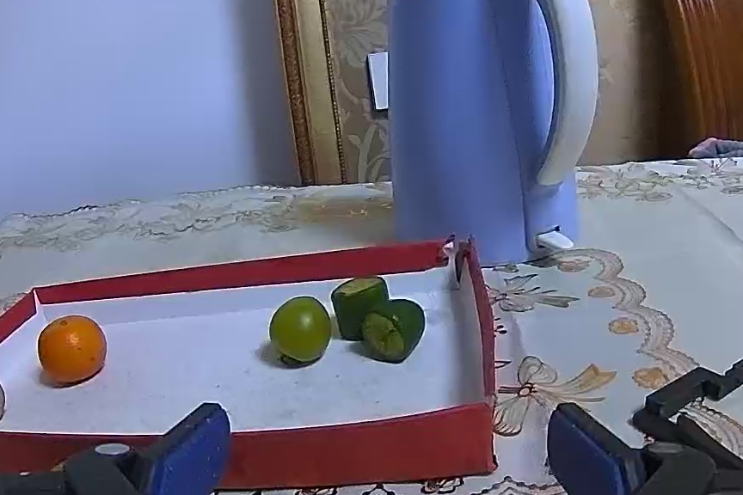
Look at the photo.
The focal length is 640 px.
check: width of the green fruit at (299, 330) < 20 mm?
no
Need the farther of the blue kettle and the green fruit at (299, 330) from the camera. Answer in a sentence.
As for the blue kettle and the green fruit at (299, 330), the farther away is the blue kettle.
